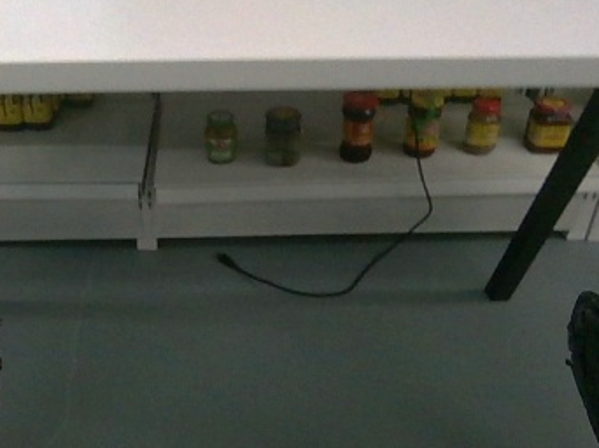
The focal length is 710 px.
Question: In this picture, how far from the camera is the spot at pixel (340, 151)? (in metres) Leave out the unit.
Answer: 1.48

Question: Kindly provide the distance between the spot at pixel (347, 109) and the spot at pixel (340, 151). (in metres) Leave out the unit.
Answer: 0.10

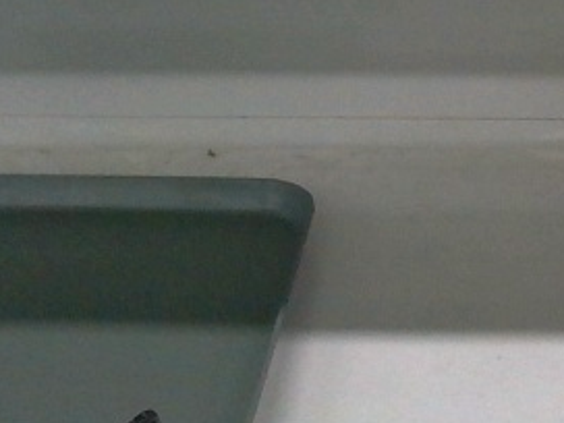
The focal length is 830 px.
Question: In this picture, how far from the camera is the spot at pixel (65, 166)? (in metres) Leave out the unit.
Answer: 0.54

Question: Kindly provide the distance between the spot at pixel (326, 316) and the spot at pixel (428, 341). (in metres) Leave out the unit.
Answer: 0.05

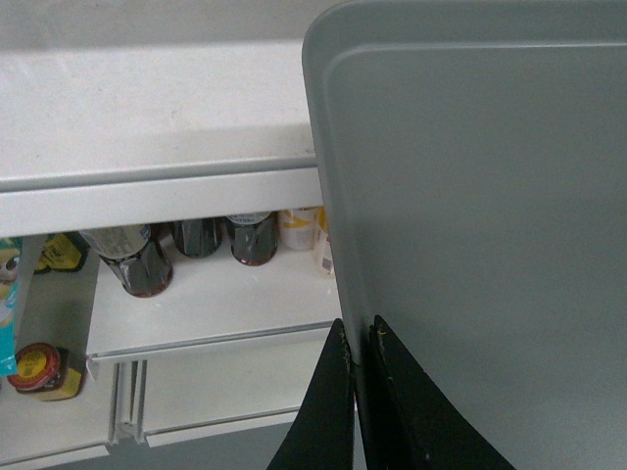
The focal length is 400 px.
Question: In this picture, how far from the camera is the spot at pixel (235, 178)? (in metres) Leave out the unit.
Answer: 0.25

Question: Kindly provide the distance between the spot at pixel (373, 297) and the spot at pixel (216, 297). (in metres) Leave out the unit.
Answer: 0.45

